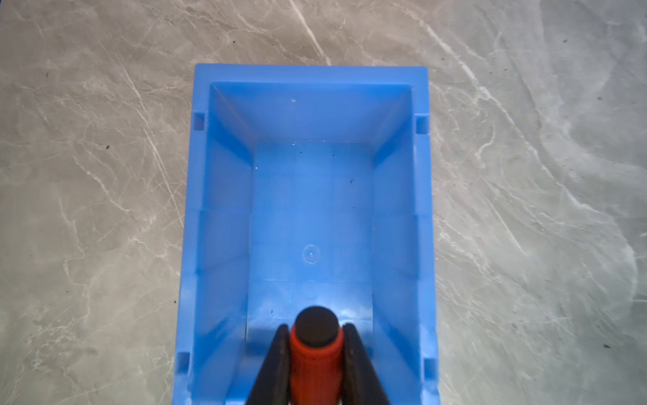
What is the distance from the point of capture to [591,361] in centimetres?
26.1

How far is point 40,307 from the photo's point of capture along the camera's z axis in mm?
259

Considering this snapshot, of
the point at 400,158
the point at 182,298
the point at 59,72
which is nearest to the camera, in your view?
the point at 182,298

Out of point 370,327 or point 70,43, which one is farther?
point 70,43

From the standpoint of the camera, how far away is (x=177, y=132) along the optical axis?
0.28 metres

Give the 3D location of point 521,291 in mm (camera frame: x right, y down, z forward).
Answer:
(203, 85, 266)

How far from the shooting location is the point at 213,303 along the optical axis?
0.584 feet

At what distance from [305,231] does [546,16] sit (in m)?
0.36

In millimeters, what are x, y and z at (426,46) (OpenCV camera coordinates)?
(117, -165, 285)

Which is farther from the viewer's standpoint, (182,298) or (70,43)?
(70,43)

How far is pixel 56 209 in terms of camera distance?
0.27 metres

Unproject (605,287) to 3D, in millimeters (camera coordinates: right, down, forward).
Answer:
(288, 81, 266)

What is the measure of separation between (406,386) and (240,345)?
0.481 feet

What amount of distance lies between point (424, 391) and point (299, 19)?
0.34 m

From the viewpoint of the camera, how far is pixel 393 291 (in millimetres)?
200

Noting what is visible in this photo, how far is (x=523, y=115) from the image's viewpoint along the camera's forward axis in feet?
0.92

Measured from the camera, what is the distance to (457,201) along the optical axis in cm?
27.2

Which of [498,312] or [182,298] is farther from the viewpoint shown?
[498,312]

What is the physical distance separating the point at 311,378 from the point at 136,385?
0.29 metres

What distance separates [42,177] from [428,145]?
0.39m

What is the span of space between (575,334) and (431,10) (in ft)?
1.17

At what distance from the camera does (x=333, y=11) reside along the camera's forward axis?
0.29m

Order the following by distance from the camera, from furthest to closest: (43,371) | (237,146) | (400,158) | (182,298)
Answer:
1. (43,371)
2. (237,146)
3. (400,158)
4. (182,298)
